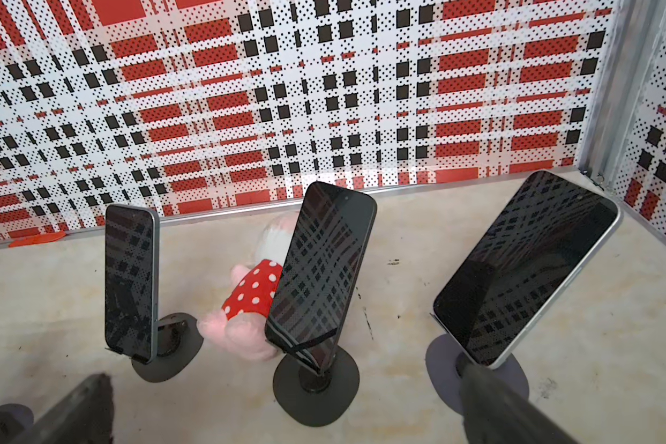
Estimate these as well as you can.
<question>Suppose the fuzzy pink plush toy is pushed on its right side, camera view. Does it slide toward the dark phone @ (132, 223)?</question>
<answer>yes</answer>
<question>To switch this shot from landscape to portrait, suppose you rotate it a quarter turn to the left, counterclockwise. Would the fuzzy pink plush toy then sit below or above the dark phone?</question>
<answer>above</answer>
